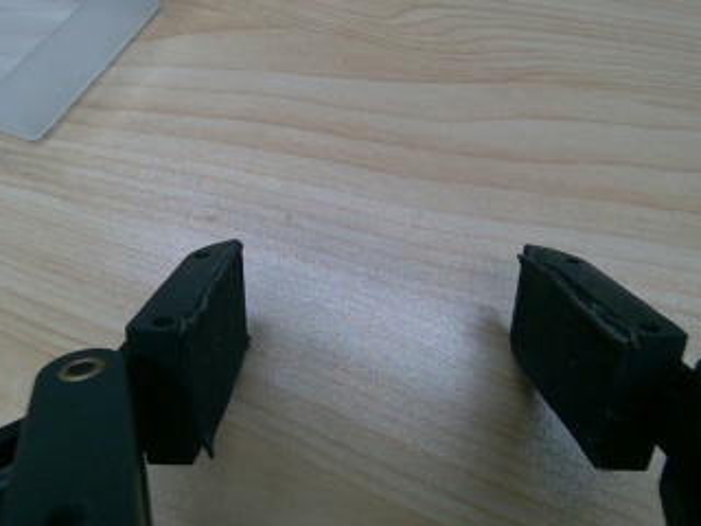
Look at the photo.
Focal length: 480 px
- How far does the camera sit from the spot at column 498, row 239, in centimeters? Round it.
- About 12 cm.
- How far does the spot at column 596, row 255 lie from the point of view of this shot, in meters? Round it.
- About 0.12 m.
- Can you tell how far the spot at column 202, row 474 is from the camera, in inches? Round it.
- About 4 in.
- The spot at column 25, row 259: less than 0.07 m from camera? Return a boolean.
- False
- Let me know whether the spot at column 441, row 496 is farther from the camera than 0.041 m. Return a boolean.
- True
